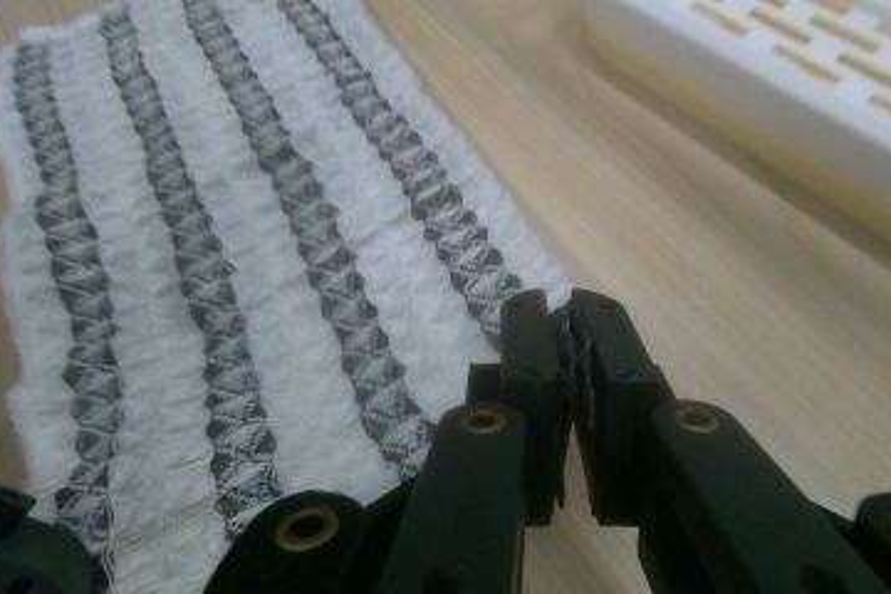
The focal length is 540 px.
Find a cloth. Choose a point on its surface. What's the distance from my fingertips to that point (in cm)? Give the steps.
Where the fingertips would meet: at (548, 338), depth ≈ 11.2 cm
Cloth: at (273, 248), depth ≈ 16.1 cm
Forward = object depth - fingertip depth = 16.1 - 11.2 = 4.9 cm
Right of the fingertips ≈ -7.9 cm
Down from the fingertips ≈ -2.3 cm
Distance = sqrt(forward^2 + right^2 + down^2) = sqrt(4.9^2 + (-7.9)^2 + (-2.3)^2) = 9.6 cm
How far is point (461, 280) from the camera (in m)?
0.148
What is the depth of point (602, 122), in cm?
16.9
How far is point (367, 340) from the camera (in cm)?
14.1
